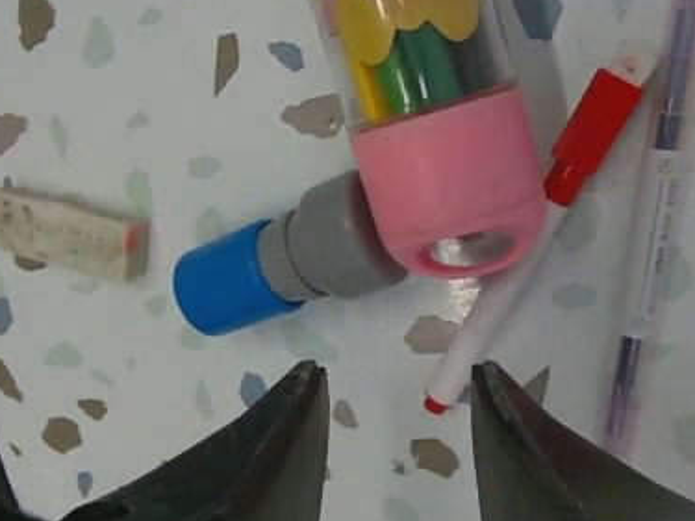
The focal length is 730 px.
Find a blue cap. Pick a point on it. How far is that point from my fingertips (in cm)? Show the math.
Where the fingertips would meet: at (397, 375), depth ≈ 14.9 cm
Blue cap: at (227, 295), depth ≈ 20.1 cm
Forward = object depth − fingertip depth = 20.1 − 14.9 = 5.2 cm
Right of the fingertips ≈ -4.7 cm
Down from the fingertips ≈ -1.6 cm
Distance = √(forward² + right² + down²) = √(5.2² + (-4.7)² + (-1.6)²) = 7.2 cm
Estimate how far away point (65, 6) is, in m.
0.22
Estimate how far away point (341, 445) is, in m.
0.23
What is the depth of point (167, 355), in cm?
24.7
